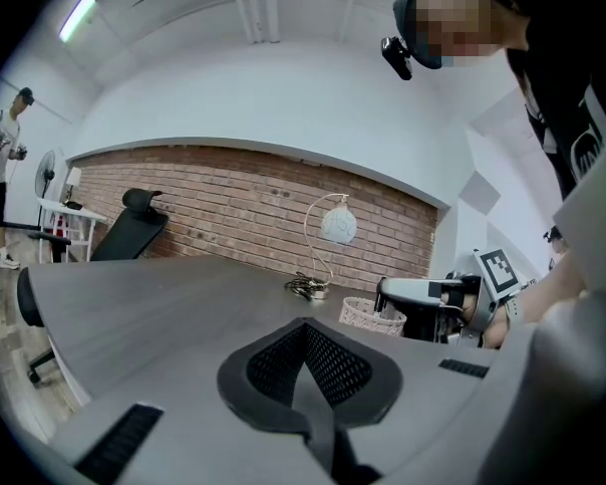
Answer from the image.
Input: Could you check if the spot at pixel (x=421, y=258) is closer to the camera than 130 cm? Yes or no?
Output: Yes
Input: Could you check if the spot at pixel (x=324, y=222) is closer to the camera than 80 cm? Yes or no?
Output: Yes
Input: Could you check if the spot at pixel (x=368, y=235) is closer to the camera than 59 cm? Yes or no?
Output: No
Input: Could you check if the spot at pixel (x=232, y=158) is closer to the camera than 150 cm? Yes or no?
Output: Yes
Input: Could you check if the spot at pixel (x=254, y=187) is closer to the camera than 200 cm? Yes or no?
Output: Yes
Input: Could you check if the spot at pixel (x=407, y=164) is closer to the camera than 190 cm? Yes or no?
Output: Yes
